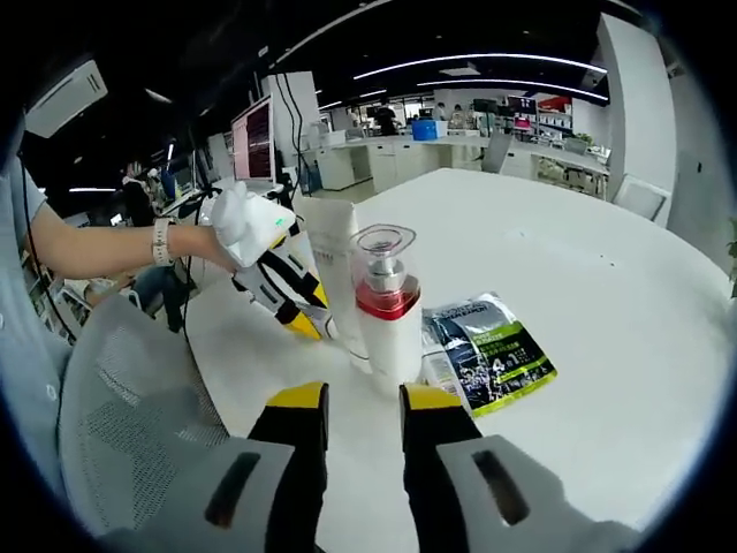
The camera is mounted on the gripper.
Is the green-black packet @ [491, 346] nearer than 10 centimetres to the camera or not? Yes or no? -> no
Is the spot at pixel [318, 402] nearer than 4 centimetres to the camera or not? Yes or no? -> no
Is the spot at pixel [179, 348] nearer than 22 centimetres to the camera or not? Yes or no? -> no
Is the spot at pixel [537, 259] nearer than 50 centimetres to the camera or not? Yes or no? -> yes
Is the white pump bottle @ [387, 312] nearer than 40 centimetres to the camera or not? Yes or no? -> yes
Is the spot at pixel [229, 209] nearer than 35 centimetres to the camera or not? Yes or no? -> yes
